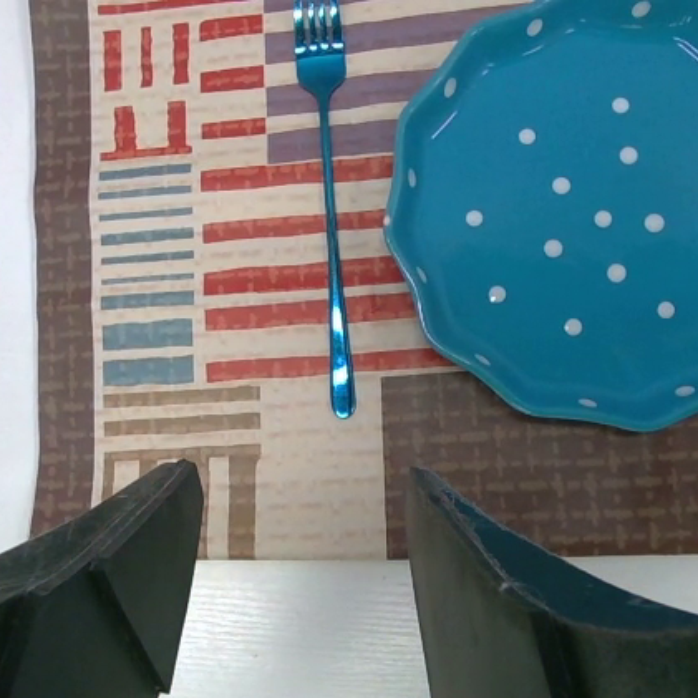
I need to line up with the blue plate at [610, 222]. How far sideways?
Right 136mm

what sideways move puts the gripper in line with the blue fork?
Right 4mm

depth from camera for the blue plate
290mm

